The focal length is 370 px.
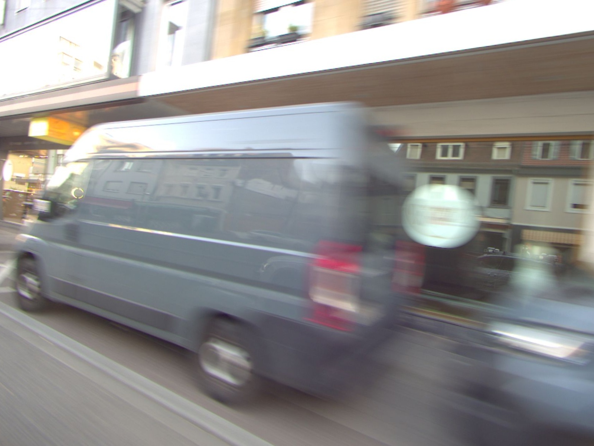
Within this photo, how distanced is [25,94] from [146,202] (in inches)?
499

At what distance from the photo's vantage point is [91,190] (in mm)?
4116

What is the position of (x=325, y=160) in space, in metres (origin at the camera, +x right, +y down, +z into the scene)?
(0.20, -0.43, 2.62)

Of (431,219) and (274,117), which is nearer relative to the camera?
(274,117)

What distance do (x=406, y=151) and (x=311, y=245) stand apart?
1.97m

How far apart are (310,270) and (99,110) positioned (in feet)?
28.4

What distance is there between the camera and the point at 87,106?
8.74 meters

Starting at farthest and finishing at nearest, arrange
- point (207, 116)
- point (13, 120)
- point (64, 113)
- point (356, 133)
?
point (13, 120) → point (64, 113) → point (207, 116) → point (356, 133)

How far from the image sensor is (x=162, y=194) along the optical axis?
11.4ft

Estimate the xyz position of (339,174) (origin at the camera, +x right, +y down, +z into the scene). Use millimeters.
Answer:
(297, -325, 2545)

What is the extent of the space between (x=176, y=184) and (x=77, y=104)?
23.4 feet

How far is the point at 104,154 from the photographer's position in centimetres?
406

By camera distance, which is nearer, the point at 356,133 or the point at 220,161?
the point at 356,133

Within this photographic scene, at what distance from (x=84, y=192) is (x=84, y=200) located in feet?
0.30

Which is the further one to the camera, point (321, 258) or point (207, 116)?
point (207, 116)

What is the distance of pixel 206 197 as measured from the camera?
3181 millimetres

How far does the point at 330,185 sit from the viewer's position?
8.43 ft

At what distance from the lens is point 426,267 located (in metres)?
12.9

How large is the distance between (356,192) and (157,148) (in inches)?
80.5

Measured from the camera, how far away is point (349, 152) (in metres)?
2.64

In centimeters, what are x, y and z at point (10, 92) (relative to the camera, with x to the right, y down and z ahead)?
(-1193, -522, 1599)

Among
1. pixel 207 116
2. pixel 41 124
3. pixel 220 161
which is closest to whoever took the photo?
pixel 220 161

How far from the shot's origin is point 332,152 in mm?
2583
